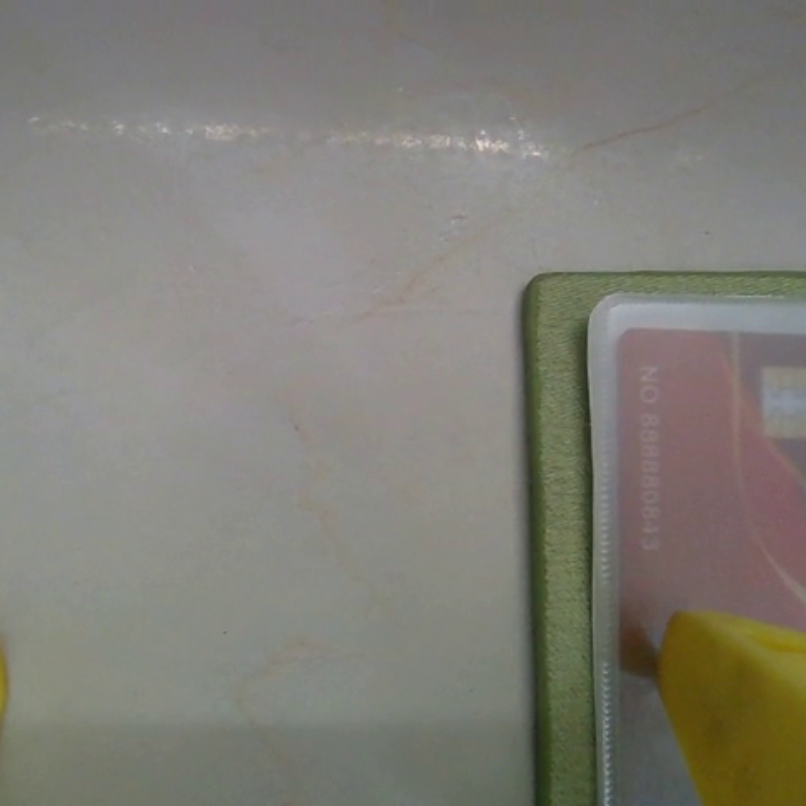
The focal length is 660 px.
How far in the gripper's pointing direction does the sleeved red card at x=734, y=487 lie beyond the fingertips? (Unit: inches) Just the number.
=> 0.6
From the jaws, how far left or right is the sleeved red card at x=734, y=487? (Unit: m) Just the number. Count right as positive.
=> 0.062
